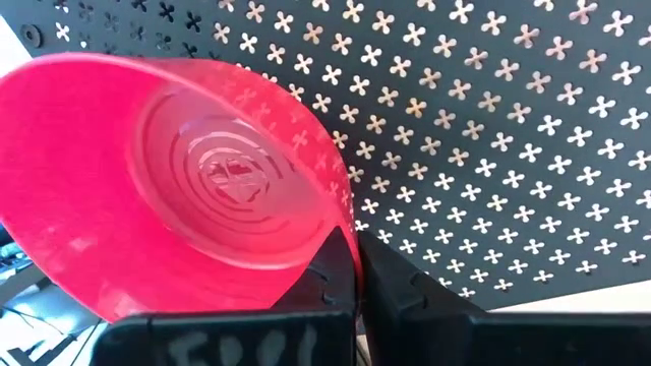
From the camera's point of view, is the point at (489, 32) more than 0.2 m away?
a) Yes
b) No
b
So how far away from us is the point at (537, 37) in this picture?
a) 0.02 m
b) 0.05 m
c) 0.11 m
d) 0.23 m
c
What's the depth of the point at (353, 127) in this frame?
a) 0.21 m
b) 0.13 m
c) 0.35 m
b
Depth reading at the point at (493, 68)?
a) 0.11 m
b) 0.02 m
c) 0.04 m
d) 0.06 m
a
Depth estimate for the point at (124, 163), please.
a) 0.28 m
b) 1.19 m
c) 0.57 m
d) 0.13 m
d
